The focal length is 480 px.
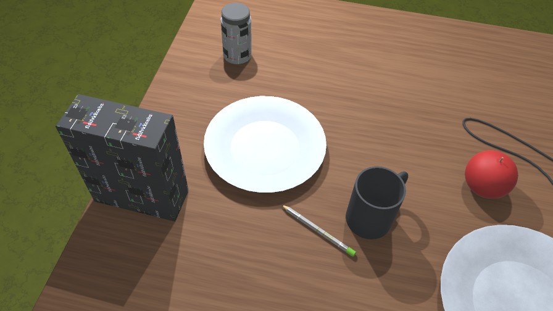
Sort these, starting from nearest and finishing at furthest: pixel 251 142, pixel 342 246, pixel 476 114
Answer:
pixel 342 246 < pixel 251 142 < pixel 476 114

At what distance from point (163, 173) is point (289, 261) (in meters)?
0.243

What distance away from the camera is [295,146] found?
2.962ft

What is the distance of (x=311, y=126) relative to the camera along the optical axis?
0.916 meters

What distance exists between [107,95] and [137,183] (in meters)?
1.517

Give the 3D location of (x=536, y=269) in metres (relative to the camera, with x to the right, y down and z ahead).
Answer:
(0.414, 0.181, 0.773)

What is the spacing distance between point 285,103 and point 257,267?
1.095 ft

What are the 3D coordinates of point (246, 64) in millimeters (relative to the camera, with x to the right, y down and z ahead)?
(-64, -194, 1035)

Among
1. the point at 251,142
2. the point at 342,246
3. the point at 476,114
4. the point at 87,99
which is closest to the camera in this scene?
the point at 87,99

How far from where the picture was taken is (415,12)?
254.6cm

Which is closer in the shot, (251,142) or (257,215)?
(257,215)

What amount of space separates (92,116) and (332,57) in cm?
56.3

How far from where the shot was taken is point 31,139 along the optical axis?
77.43 inches

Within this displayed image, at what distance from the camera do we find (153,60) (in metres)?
2.262

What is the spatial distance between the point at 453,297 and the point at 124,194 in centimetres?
53.1

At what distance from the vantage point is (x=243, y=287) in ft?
2.438

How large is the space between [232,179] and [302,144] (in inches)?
6.03

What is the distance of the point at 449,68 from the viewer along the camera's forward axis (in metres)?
1.049

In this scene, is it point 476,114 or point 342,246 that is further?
point 476,114

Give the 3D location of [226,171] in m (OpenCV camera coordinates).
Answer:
(-0.088, 0.029, 0.849)

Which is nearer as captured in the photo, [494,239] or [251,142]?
[494,239]

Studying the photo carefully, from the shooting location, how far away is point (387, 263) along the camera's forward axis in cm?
77.5

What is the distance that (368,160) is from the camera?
89.4 centimetres
